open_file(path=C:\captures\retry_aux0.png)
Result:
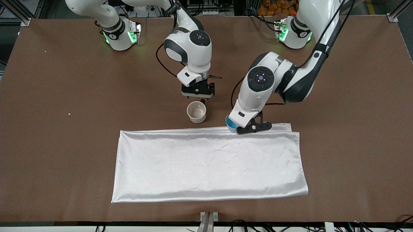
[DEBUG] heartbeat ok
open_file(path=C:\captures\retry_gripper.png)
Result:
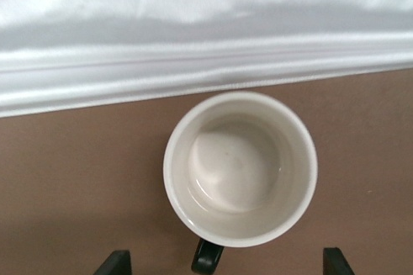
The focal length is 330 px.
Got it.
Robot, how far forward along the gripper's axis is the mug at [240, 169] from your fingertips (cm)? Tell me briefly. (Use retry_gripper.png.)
I'd say 12.2cm.
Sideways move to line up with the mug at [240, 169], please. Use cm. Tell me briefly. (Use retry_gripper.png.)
About 0.3cm right, I think.
